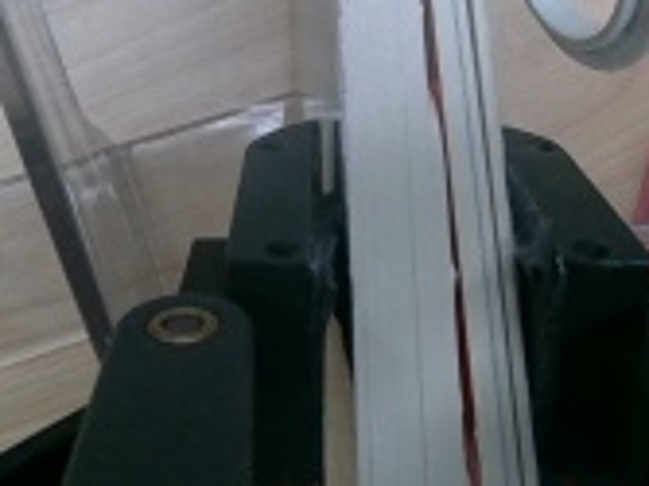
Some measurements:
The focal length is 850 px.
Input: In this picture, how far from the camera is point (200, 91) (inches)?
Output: 8.7
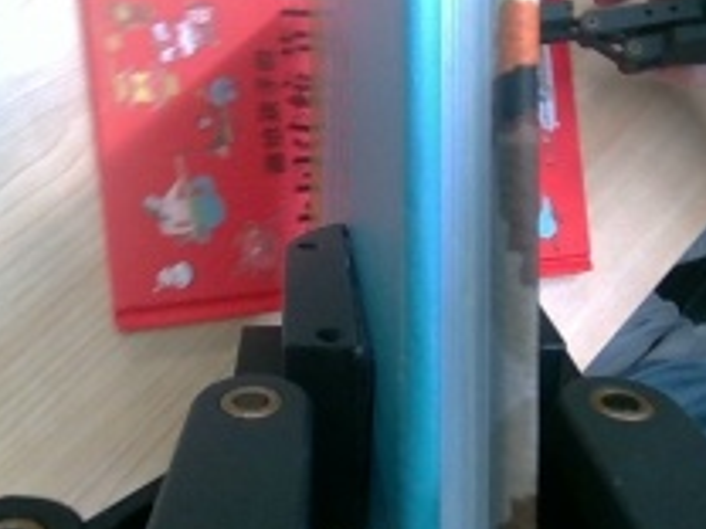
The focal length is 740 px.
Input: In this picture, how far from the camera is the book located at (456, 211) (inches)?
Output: 2.6
